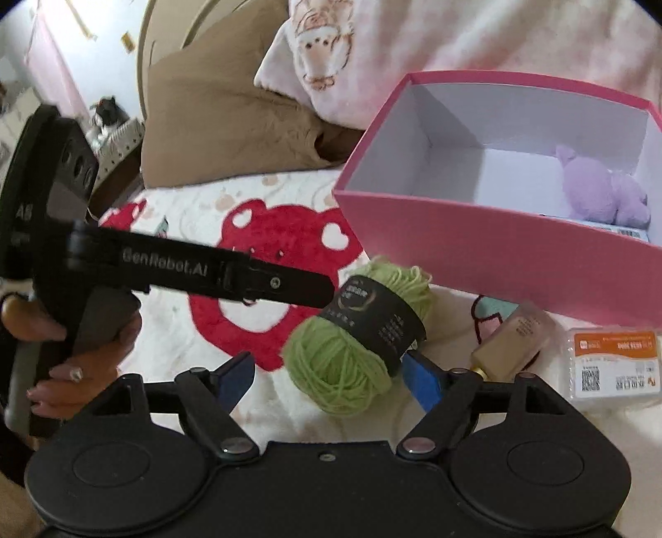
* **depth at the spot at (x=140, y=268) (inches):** 4
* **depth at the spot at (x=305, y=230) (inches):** 14
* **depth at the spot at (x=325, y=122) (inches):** 15
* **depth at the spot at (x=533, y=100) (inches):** 9
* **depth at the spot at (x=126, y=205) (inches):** 28
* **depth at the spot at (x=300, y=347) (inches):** 8
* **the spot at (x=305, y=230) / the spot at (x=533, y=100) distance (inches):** 12
